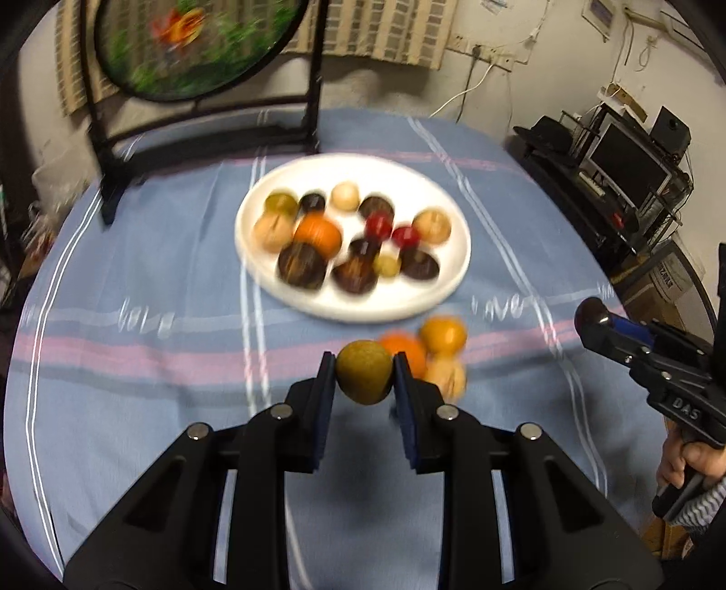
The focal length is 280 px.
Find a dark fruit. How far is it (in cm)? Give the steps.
Pixel: (301, 267)
Endpoints: (278, 259), (326, 270)
Span in the image = √((326 - 278)² + (270 - 259)²) = 49 px
True span ≈ 4.3 cm
Depth = focal length · true span / span in the image = 280 · 4.3 / 49 = 24.6 cm
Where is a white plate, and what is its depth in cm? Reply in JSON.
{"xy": [407, 183], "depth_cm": 35.7}
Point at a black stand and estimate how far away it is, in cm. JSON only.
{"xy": [147, 160], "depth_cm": 30.2}
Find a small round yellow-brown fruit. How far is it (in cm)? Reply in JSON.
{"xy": [364, 365], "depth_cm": 11.7}
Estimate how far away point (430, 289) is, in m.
0.270
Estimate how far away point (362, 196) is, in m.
0.350
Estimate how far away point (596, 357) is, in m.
0.251
